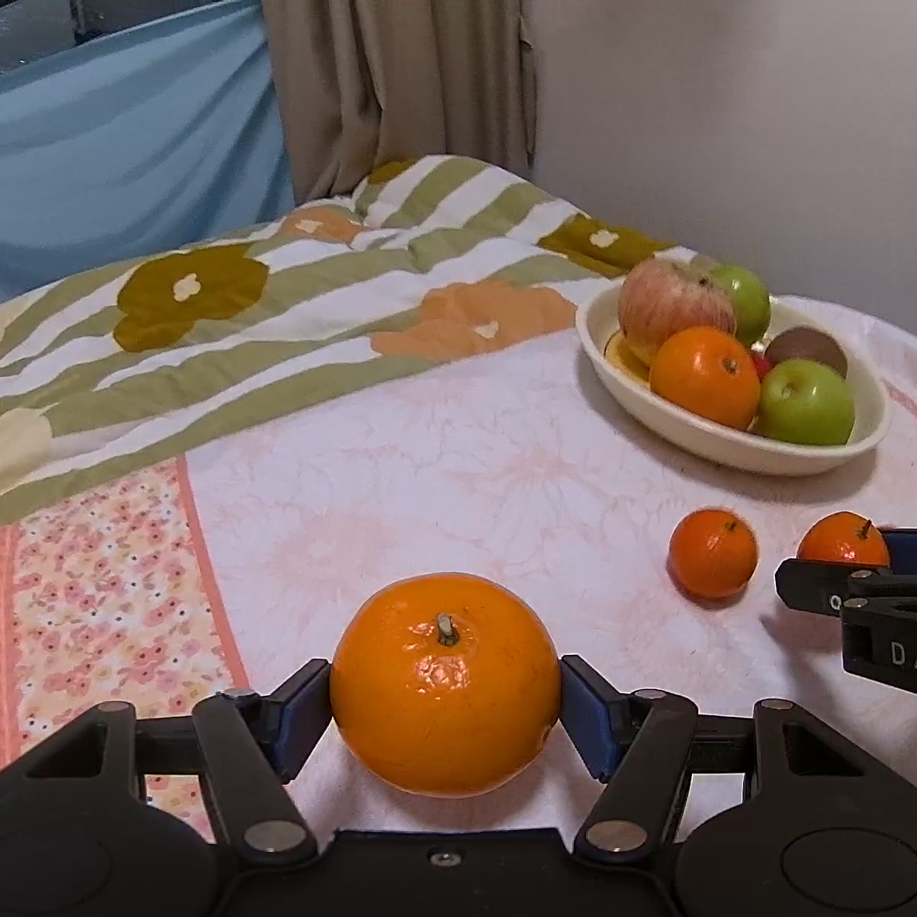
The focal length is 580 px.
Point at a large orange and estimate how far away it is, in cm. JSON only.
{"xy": [445, 670], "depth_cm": 12.5}
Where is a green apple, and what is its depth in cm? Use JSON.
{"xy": [807, 400], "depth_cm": 23.6}
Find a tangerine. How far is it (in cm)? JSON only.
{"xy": [704, 372], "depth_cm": 24.3}
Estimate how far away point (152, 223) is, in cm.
110.2
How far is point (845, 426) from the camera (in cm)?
23.6
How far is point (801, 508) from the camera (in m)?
0.251
